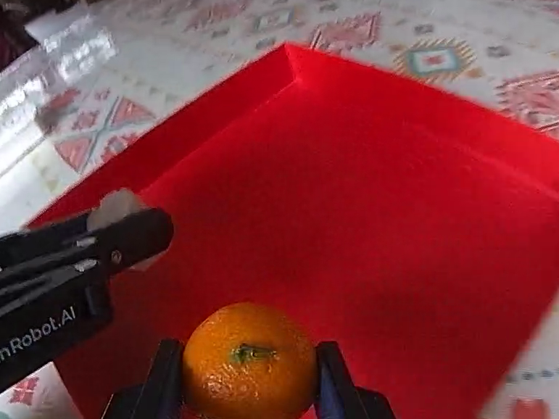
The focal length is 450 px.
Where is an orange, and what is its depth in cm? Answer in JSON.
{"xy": [249, 362], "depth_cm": 10.1}
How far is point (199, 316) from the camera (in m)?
0.20
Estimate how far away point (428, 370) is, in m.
0.16
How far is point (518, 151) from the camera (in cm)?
19.2
